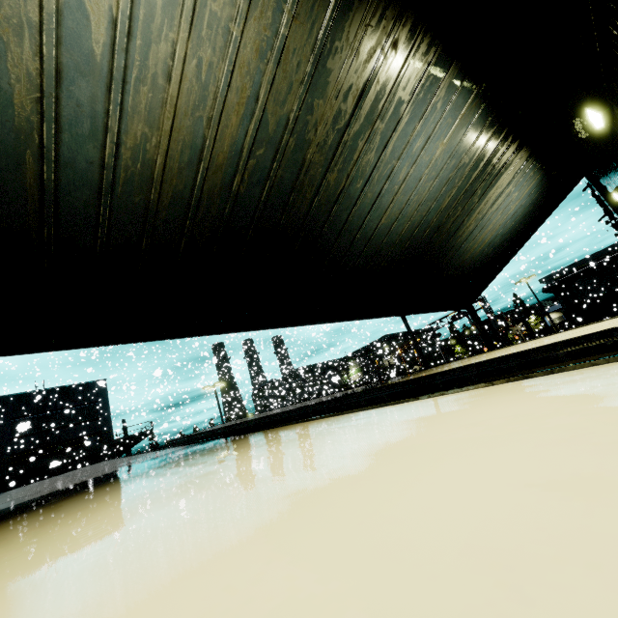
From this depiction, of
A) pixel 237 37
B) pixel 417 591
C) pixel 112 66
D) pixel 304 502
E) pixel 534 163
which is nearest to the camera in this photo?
pixel 417 591

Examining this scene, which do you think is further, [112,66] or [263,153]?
[263,153]

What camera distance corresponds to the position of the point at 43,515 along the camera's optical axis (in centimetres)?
199

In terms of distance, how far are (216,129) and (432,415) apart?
371 centimetres

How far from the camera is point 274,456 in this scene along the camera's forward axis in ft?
5.26

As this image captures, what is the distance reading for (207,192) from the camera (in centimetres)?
398

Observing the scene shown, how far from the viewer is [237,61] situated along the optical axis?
3238mm

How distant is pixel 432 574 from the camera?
39 centimetres

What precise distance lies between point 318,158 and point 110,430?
39033mm

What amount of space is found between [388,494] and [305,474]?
1.48ft

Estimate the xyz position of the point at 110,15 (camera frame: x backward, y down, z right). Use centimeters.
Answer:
(-256, -243, -164)

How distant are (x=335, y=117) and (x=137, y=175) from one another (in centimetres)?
269

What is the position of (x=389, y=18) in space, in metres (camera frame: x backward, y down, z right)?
(-3.80, -3.57, 0.99)

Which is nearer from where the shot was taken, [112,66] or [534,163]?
[112,66]

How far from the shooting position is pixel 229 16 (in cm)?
297

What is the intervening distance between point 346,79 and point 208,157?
2074mm

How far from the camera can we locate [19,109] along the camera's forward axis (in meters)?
2.63

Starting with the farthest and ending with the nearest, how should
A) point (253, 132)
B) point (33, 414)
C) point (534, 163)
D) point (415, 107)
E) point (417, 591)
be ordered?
point (33, 414)
point (534, 163)
point (415, 107)
point (253, 132)
point (417, 591)

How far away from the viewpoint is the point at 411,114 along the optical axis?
4977 mm

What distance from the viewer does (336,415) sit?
104 inches

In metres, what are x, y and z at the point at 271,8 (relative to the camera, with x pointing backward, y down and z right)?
(-3.11, -3.02, -0.37)

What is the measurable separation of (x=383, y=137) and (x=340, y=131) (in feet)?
3.03
